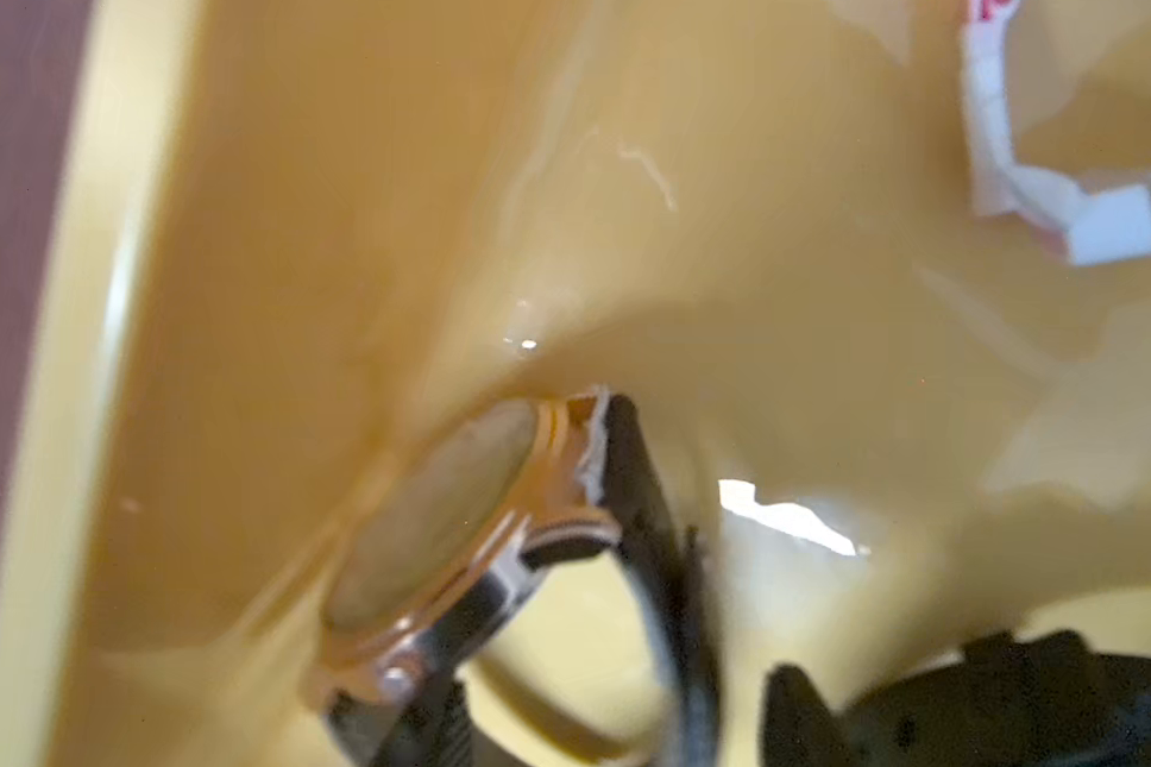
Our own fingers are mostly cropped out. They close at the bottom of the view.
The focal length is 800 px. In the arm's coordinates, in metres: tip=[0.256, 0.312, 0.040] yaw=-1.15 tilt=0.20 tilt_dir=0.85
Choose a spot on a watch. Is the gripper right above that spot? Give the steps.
Watch: pixel (439, 527)
Where the gripper would land: (637, 677)
Error right in the picture ≈ -0.024 m
Error up in the picture ≈ 0.020 m
Picture right, in the arm's axes = (cos(yaw), sin(yaw)) = (cos(-1.15), sin(-1.15)) = (0.408, -0.913)
Picture up, in the arm's axes = (-sin(yaw), cos(yaw)) = (0.913, 0.408)
Move = error right · picture right + error up · picture up = -0.024 · (0.408, -0.913) + 0.020 · (0.913, 0.408) = (0.008, 0.030) m
Goal = tip + move = (0.256, 0.312) + (0.008, 0.030) = (0.264, 0.342) m
Distance to move = √(0.008² + 0.030²) = 0.031 m
Lined up (within 0.02 m)? 0.031 ≥ 0.02, so no
